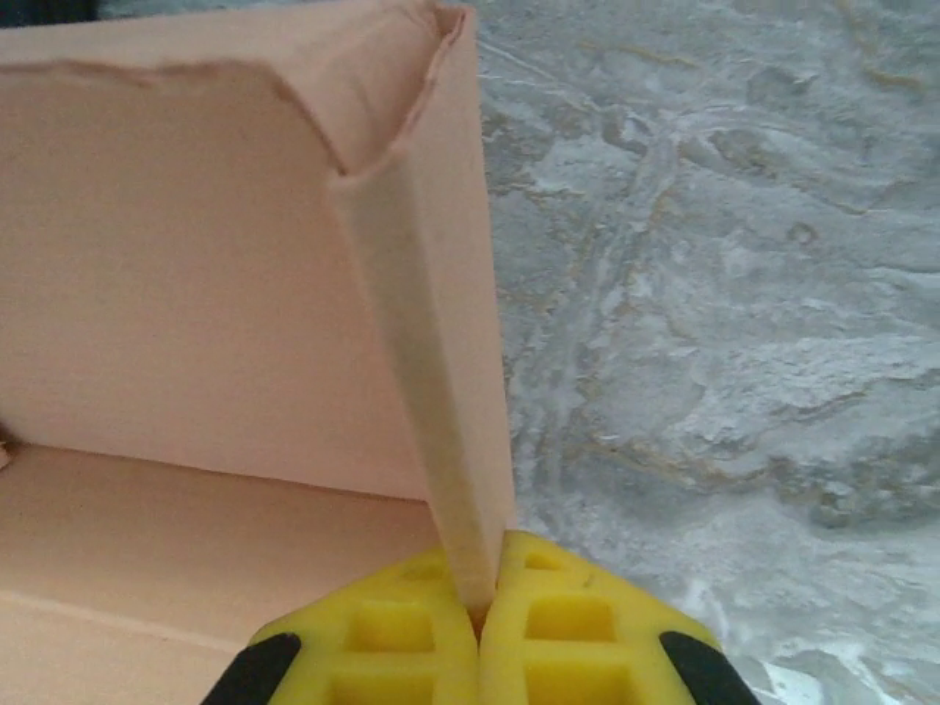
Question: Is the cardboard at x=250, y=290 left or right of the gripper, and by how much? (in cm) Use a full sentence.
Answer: Measured left/right from the fingertips, the cardboard at x=250, y=290 sits 4.5 cm left.

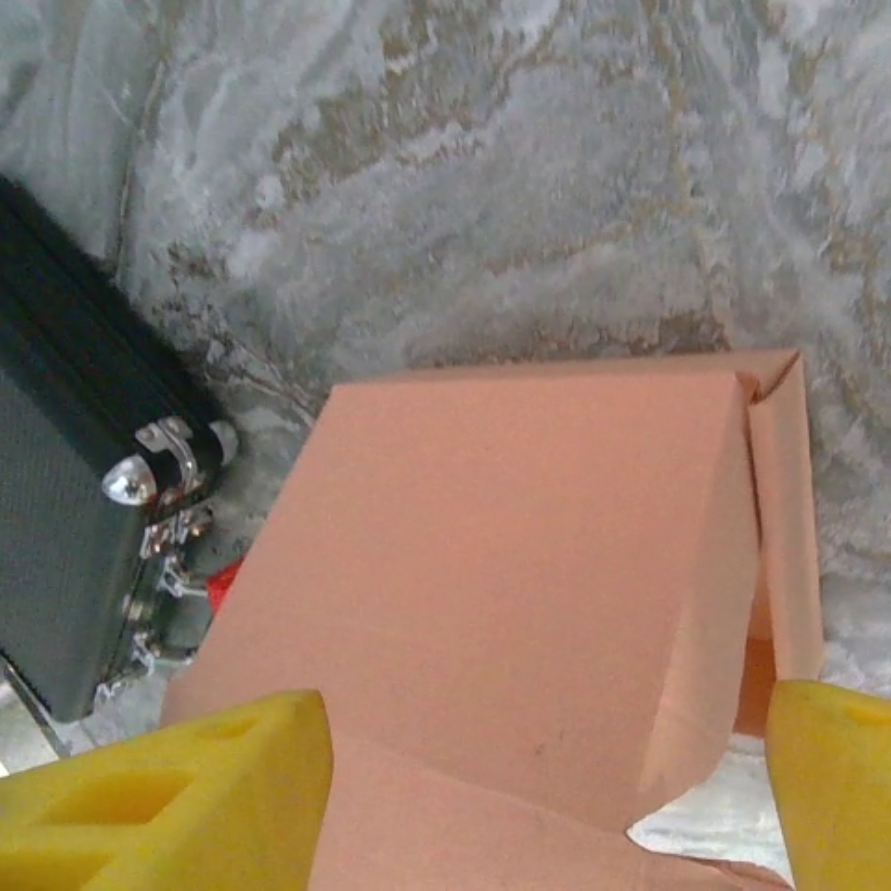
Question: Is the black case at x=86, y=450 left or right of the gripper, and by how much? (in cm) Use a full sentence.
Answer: Measured left/right from the fingertips, the black case at x=86, y=450 sits 19.6 cm left.

